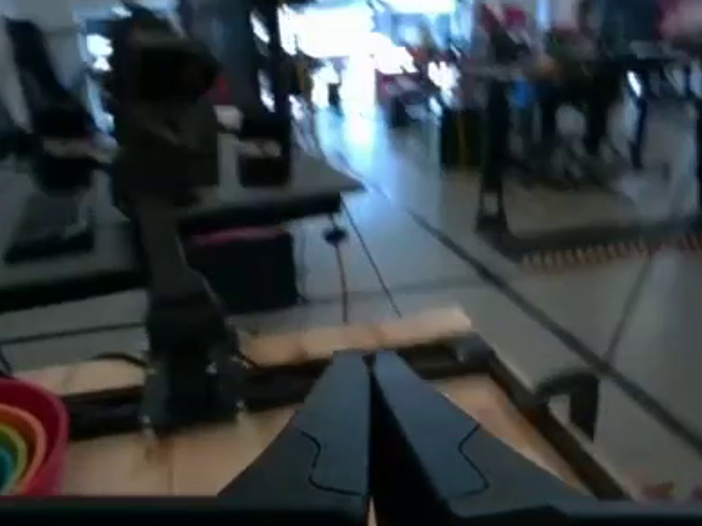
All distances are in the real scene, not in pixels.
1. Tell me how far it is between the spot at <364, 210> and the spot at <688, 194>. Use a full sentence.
In the real scene, the spot at <364, 210> and the spot at <688, 194> are separated by 219 centimetres, point to point.
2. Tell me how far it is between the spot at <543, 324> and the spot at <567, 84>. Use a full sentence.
In the real scene, the spot at <543, 324> and the spot at <567, 84> are separated by 231 centimetres, point to point.
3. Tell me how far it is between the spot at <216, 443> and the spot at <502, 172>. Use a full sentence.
In the real scene, the spot at <216, 443> and the spot at <502, 172> are separated by 358 centimetres, point to point.
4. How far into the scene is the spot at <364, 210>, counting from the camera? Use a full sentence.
In camera coordinates, the spot at <364, 210> has a depth of 422 centimetres.
